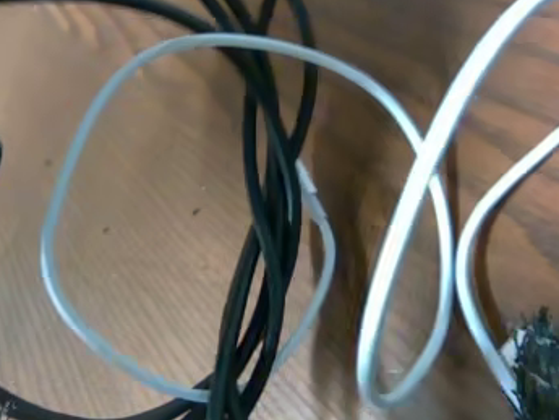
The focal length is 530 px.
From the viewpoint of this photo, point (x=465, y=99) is 15.5 cm away.
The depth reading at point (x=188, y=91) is 24.6 cm.
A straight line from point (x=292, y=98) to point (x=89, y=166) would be 13.6 cm long.
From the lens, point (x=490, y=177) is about 14.5 cm away.
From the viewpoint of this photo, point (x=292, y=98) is 20.2 cm away.
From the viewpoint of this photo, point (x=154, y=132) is 25.2 cm away.
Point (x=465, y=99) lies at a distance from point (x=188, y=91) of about 13.5 cm.
